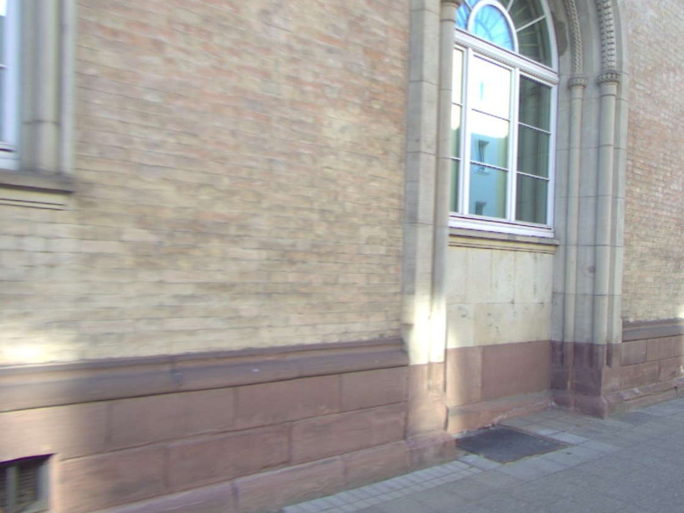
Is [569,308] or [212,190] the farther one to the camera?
[569,308]

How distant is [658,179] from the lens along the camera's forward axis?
7.22 meters

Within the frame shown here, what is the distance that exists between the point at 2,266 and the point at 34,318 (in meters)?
0.27

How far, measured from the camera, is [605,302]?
6288 millimetres

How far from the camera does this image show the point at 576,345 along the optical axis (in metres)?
6.47

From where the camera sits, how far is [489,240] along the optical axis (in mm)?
5805

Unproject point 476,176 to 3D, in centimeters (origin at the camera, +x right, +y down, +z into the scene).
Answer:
(132, -75, 605)

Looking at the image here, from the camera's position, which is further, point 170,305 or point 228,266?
point 228,266

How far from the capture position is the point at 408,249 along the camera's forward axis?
446cm

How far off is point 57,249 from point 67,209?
0.19 metres

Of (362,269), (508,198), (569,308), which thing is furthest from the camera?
(569,308)

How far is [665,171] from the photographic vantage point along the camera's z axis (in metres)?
7.36

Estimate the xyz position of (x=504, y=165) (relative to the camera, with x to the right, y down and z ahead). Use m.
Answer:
(1.59, -0.85, 6.04)

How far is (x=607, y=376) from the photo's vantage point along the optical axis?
6286mm

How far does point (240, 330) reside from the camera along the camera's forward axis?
356 cm

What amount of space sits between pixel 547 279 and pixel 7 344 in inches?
206

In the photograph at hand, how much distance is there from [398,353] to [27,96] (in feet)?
8.82

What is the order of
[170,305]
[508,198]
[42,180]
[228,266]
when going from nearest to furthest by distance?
[42,180], [170,305], [228,266], [508,198]

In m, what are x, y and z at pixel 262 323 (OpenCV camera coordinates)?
(-0.48, 0.39, 3.67)

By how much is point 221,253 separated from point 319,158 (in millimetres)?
941

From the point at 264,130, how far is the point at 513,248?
327 centimetres

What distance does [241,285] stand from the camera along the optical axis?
358cm
